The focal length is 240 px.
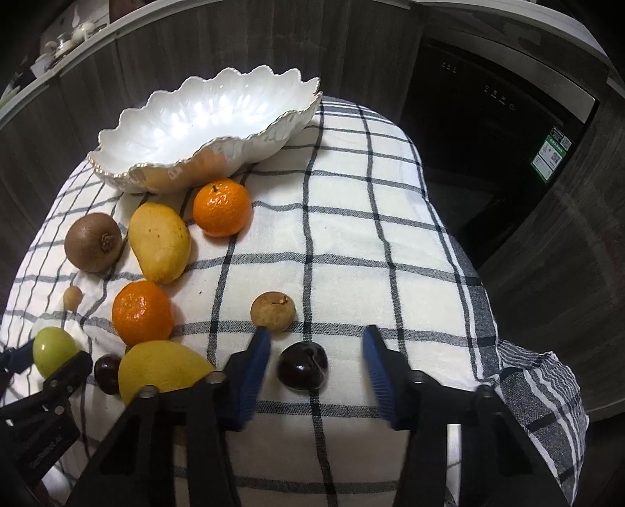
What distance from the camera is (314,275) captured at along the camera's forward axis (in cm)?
17.1

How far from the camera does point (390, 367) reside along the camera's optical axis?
8.7cm

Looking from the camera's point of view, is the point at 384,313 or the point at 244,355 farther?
the point at 384,313

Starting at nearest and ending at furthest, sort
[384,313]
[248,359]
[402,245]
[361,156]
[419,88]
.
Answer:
[248,359], [384,313], [402,245], [361,156], [419,88]

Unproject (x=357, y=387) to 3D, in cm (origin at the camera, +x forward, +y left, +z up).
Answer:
(13.2, -2.5, -7.2)

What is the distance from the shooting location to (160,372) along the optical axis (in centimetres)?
8.4

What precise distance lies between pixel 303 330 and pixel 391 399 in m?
0.085

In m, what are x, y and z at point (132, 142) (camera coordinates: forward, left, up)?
(0.225, 0.253, 0.174)

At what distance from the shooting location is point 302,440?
0.114m

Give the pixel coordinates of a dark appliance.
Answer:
(488,129)

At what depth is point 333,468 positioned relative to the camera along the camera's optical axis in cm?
10.5

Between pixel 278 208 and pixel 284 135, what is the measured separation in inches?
2.64

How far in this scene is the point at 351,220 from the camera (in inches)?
7.86

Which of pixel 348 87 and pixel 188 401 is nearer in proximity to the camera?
pixel 188 401

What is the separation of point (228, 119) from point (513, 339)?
58.7 cm

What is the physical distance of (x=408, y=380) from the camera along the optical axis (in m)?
0.077

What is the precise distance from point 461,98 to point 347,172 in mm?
608

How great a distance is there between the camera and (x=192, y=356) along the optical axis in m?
0.103
